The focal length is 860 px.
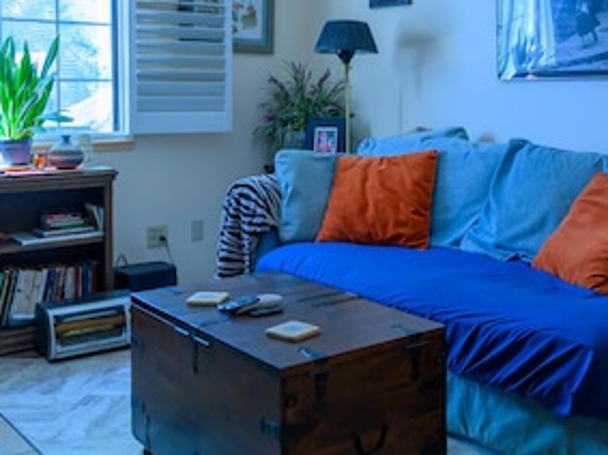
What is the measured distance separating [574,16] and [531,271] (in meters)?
1.14

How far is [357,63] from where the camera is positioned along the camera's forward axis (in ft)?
15.1

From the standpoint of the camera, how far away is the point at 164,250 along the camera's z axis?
4.57 meters

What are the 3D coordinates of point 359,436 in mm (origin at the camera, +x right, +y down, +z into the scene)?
(136, 500, 2066)

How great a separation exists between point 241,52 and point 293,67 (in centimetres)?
33

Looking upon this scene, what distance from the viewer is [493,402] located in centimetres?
261

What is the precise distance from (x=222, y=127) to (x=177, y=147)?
0.25 meters

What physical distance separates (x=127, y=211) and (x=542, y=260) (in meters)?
2.27

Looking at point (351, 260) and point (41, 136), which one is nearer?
point (351, 260)

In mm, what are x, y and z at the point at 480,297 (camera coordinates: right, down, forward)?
(546, 216, 2635)

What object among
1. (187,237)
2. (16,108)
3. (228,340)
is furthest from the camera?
(187,237)

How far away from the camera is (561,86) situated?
137 inches

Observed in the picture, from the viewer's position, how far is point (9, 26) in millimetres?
4125

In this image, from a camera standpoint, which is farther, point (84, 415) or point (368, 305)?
point (84, 415)

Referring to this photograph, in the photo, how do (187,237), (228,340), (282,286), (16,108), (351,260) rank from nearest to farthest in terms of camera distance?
(228,340)
(282,286)
(351,260)
(16,108)
(187,237)

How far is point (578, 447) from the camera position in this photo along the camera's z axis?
232 cm

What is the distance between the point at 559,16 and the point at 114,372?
2.33 m

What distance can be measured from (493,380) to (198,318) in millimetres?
845

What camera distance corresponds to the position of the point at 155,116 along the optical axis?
14.3 feet

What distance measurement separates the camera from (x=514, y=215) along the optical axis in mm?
3215

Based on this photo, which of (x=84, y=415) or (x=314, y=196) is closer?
(x=84, y=415)

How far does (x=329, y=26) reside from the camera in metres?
4.15

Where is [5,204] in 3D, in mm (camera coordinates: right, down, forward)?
(-1342, -104, 4093)
